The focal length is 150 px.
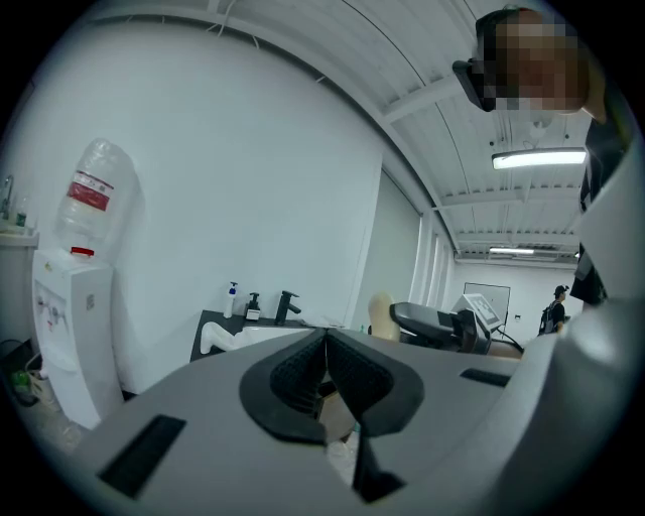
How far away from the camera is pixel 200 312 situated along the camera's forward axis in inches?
22.15

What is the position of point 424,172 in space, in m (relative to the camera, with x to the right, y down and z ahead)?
(1.263, -1.016, 1.552)

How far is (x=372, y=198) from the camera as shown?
120.9 cm

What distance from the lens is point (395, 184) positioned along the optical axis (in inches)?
66.97

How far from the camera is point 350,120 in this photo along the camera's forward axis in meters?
1.085

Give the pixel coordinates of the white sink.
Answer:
(247,338)

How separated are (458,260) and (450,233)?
1103 millimetres

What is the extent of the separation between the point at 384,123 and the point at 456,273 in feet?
11.981

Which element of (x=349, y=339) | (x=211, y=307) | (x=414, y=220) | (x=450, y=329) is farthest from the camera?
(x=414, y=220)

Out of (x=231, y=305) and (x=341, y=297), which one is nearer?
(x=231, y=305)

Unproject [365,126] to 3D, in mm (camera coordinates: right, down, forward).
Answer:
(411, -1246, 1195)

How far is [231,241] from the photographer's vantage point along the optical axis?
65.2cm

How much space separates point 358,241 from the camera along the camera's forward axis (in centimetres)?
111.3

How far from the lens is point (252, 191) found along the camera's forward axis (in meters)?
0.698

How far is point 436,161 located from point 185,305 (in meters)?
2.601

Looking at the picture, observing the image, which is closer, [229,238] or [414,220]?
[229,238]

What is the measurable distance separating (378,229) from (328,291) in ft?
2.848

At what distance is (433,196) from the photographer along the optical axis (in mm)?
1795
